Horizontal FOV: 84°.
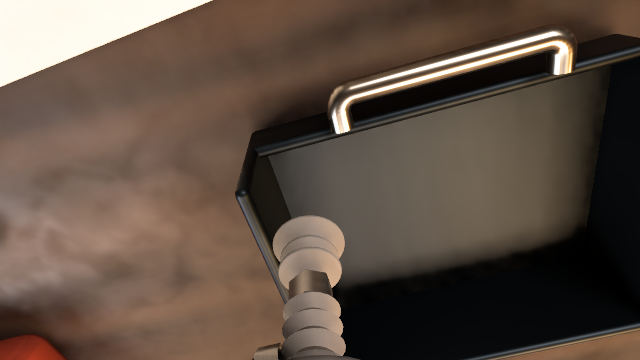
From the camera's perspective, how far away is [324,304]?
0.308ft

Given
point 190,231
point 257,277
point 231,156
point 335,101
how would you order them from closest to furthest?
point 335,101 → point 231,156 → point 190,231 → point 257,277

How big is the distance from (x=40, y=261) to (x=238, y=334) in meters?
0.133

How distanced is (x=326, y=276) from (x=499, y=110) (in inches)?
4.99

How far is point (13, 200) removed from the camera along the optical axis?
19.1 centimetres

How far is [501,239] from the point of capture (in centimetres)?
21.5

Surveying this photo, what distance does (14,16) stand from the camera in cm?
14.6

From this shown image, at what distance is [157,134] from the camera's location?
17.7cm

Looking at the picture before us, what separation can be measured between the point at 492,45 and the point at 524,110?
57mm

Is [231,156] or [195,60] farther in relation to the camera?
[231,156]

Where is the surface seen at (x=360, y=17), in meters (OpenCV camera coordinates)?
(0.018, -0.072, 0.156)

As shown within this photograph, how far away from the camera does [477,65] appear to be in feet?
0.441

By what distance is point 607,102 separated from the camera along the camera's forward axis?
0.173 meters

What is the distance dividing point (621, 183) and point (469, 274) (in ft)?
0.313

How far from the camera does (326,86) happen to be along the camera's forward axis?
17.0cm

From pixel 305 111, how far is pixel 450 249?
12.3cm

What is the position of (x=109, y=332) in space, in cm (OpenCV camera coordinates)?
(-14.7, 10.6, 24.7)

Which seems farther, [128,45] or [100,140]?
[100,140]

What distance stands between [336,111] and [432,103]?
0.044 metres

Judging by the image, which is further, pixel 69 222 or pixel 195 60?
pixel 69 222

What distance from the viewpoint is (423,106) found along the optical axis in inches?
5.99

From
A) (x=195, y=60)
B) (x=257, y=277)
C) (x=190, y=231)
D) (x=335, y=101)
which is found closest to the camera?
(x=335, y=101)

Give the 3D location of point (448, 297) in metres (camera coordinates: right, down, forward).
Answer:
(0.081, 0.074, 0.223)
